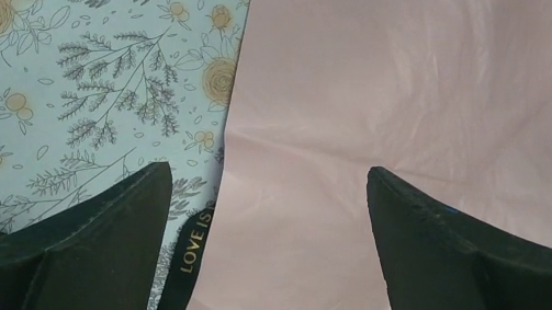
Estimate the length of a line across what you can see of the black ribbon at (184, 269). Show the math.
Real size ≈ 2.4 cm
Opposite edges: (171, 265), (198, 274)
Size in the image = sqrt((198 - 171)^2 + (274 - 265)^2) = 28 px
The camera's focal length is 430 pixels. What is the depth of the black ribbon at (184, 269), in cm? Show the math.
Distance from the camera = focal length * real size / size in the image = 430 * 2.4 / 28 = 36.9 cm
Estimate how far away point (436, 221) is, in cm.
9.3
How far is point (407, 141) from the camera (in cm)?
47.3
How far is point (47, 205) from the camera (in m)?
0.309
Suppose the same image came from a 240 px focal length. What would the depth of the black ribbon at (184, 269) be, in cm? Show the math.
Distance from the camera = focal length * real size / size in the image = 240 * 2.4 / 28 = 20.6 cm
